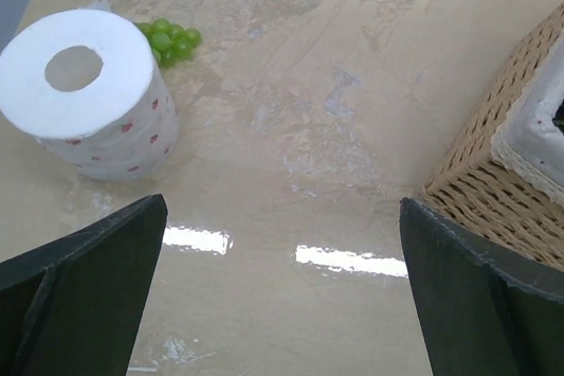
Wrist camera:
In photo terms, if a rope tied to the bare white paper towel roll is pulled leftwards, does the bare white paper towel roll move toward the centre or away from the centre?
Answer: away from the centre
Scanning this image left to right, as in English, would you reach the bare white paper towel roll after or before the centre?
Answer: before
